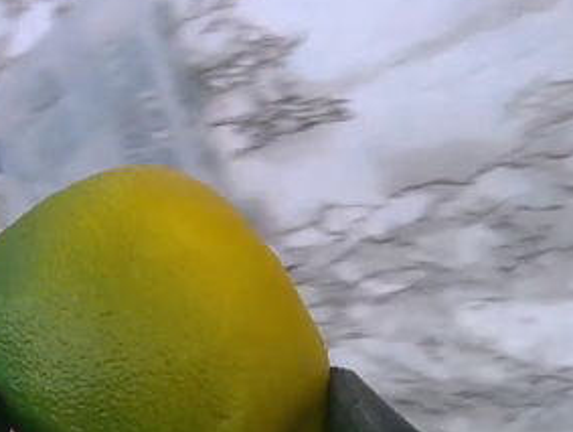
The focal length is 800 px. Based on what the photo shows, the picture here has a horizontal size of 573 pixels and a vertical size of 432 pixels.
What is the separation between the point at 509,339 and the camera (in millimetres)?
313

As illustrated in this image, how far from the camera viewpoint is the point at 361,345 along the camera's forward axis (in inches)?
13.79

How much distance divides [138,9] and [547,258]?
0.26 meters

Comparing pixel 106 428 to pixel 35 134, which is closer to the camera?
pixel 106 428

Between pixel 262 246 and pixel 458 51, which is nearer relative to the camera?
pixel 262 246

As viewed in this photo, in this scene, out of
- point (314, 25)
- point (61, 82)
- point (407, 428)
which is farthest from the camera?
point (61, 82)

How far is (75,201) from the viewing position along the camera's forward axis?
0.13 m

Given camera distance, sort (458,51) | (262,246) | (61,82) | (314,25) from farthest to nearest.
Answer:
(61,82) → (314,25) → (458,51) → (262,246)

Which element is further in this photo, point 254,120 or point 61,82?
point 61,82

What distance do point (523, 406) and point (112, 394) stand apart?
8.94 inches

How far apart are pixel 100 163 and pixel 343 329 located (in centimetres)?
19.8

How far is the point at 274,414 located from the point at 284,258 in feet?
0.86

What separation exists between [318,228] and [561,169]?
0.11 meters

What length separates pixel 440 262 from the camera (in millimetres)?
338

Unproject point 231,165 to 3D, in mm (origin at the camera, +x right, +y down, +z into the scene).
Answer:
(-29, -26, 420)

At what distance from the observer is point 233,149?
0.42 metres

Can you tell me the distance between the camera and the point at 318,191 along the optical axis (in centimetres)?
38.3

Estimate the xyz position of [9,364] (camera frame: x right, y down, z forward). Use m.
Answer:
(-0.043, 0.023, 0.119)

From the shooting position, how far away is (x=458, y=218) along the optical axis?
13.28 inches

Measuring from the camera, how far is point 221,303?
0.12 metres

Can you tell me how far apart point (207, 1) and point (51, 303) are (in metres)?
0.37

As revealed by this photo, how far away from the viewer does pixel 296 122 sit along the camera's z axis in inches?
15.75

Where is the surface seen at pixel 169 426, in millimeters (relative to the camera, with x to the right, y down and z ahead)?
(-17, 31, 113)
